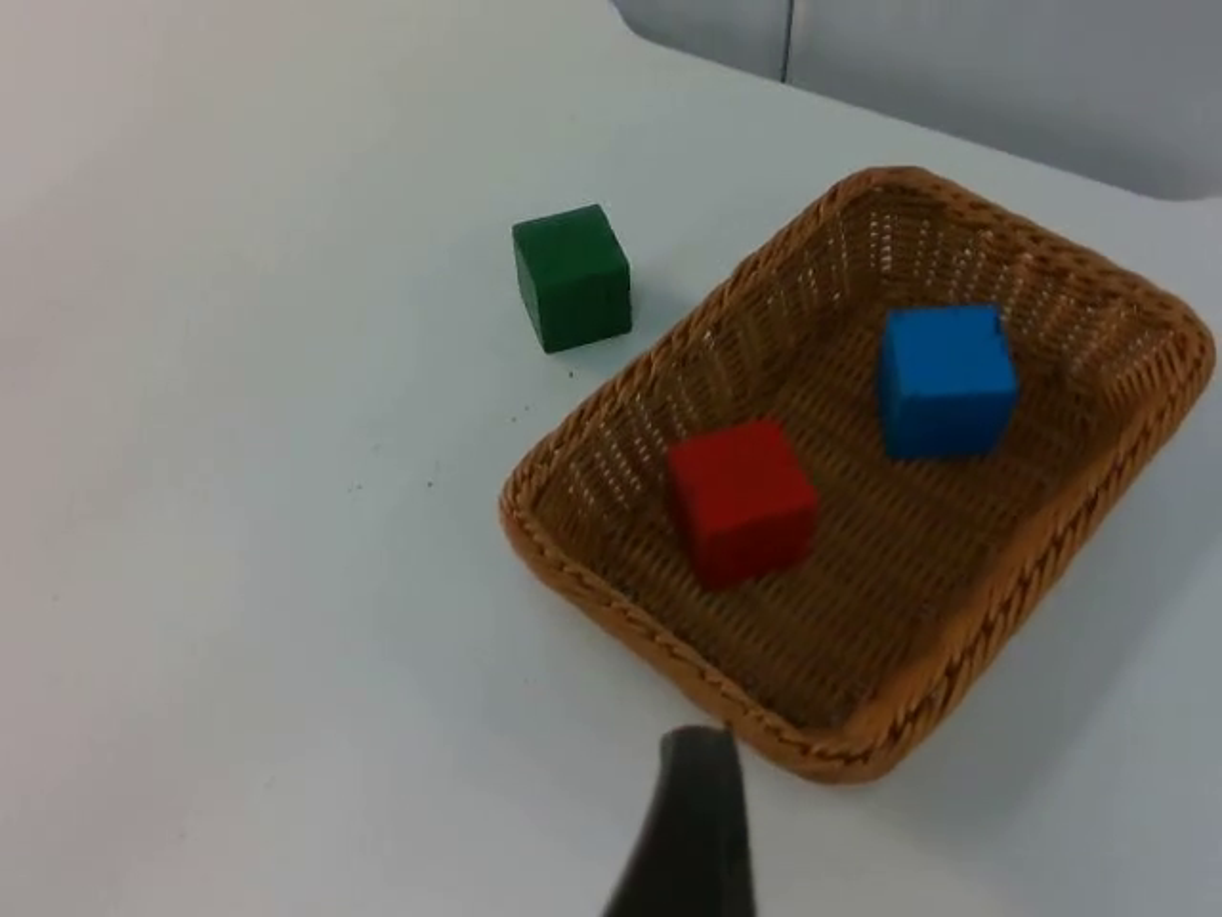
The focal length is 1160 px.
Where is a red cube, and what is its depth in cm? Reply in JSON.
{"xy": [745, 505], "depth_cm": 47.6}
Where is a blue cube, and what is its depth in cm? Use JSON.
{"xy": [948, 381], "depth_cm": 50.8}
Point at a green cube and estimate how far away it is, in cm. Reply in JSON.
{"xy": [569, 256], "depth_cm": 58.0}
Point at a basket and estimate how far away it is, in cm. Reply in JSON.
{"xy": [833, 660], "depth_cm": 49.1}
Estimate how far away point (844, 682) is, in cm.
48.4
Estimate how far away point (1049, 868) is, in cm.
44.9
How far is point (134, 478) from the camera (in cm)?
57.3
